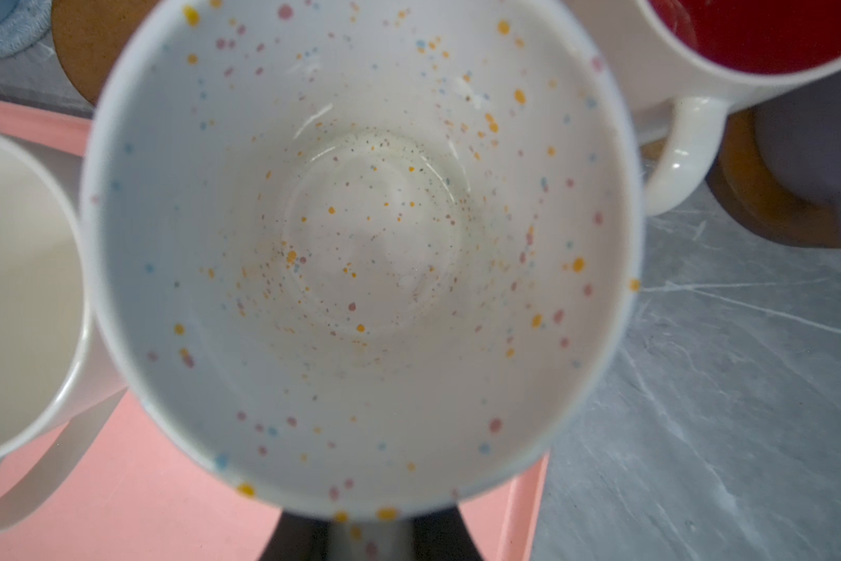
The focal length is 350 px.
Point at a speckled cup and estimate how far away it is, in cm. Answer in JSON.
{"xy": [364, 172], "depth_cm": 13.5}
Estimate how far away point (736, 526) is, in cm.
17.9
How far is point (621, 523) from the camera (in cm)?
18.2
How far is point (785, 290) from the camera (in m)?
0.178
